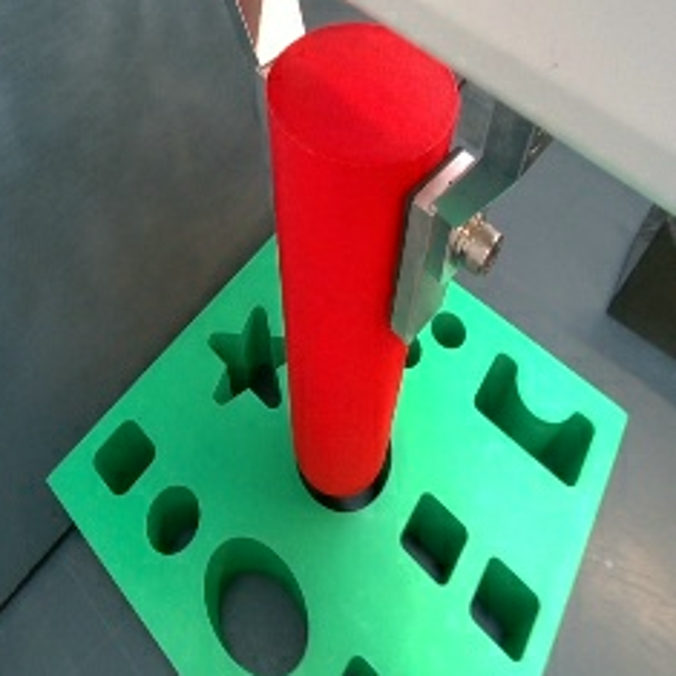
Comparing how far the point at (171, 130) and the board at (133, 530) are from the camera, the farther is the point at (171, 130).
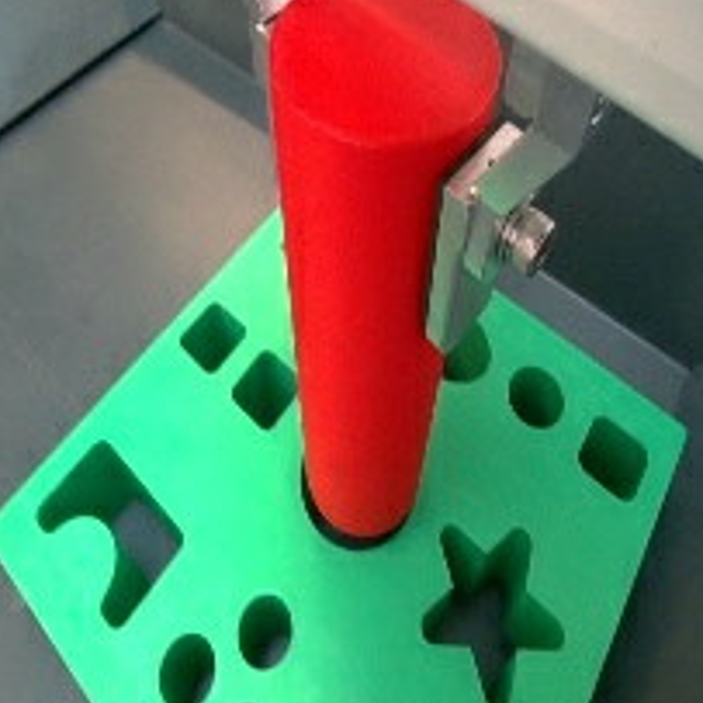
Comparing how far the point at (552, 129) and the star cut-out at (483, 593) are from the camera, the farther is the star cut-out at (483, 593).
